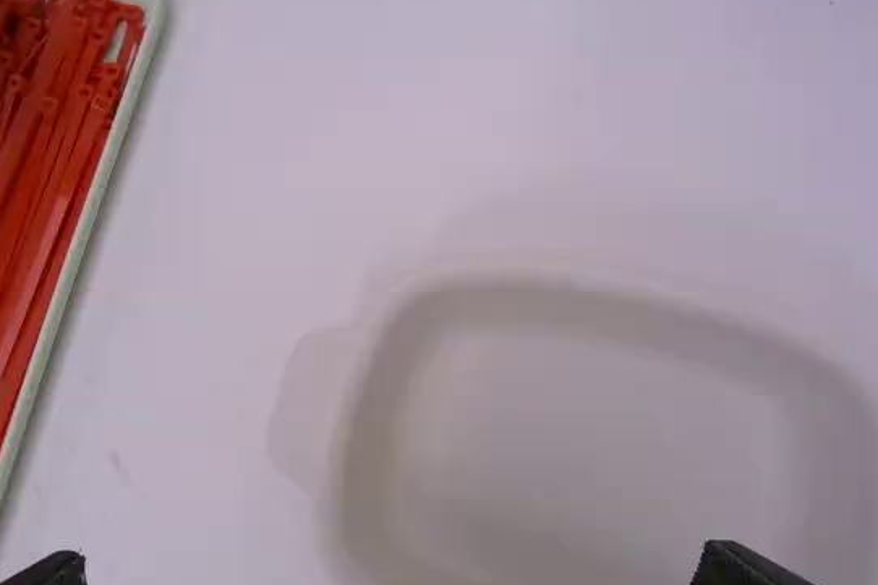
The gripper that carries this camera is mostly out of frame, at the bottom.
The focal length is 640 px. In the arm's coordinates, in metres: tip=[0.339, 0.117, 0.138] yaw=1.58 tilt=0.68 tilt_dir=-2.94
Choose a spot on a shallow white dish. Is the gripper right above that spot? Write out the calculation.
Shallow white dish: pixel (600, 443)
Where the gripper would land: (461, 524)
Offset right in the picture ≈ 0.057 m
Offset up in the picture ≈ 0.031 m
Picture right, in the arm's axes = (cos(yaw), sin(yaw)) = (cos(1.58), sin(1.58)) = (-0.009, 1.000)
Picture up, in the arm's axes = (-sin(yaw), cos(yaw)) = (-1.000, -0.009)
Move = offset right * picture right + offset up * picture up = 0.057 * (-0.009, 1.000) + 0.031 * (-1.000, -0.009) = (-0.032, 0.057) m
New position = tip + move = (0.339, 0.117) + (-0.032, 0.057) = (0.307, 0.174) m
Distance to move = sqrt((-0.032)^2 + 0.057^2) = 0.065 m
Lined up (within 0.02 m)? 0.065 >= 0.02, so no
